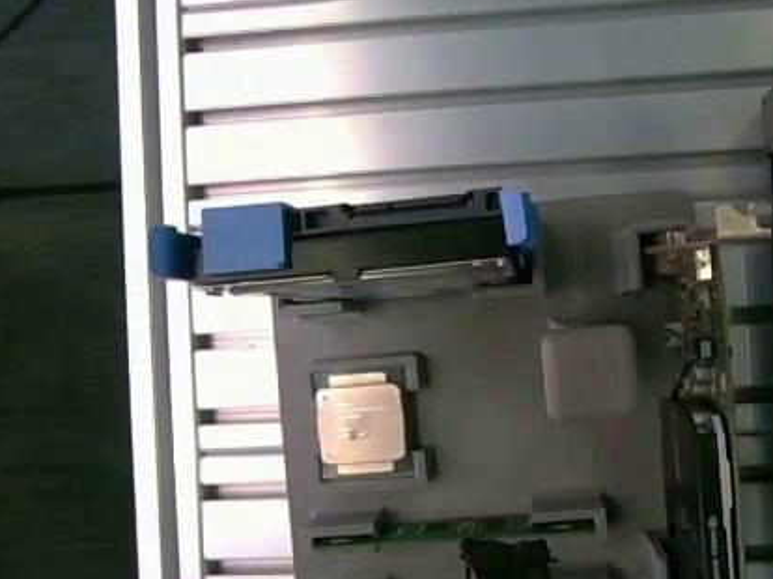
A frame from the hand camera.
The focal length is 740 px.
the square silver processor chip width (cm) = 4.3
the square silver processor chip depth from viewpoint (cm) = 36.2
